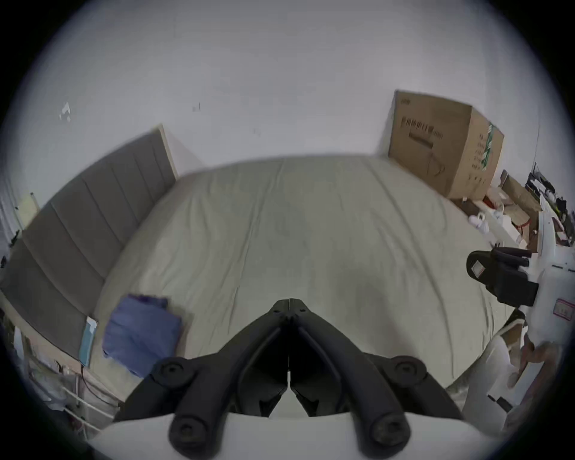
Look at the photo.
Operator: Checking: how far is the point at (318, 84) from my camera right now?
Robot: I'd say 28.4 inches.
Operator: I wonder if the point at (187, 213) is further away from the camera than the point at (273, 300).
Robot: yes
Operator: how far between the point at (273, 300) and the point at (250, 304)
Robot: About 1.9 inches apart.
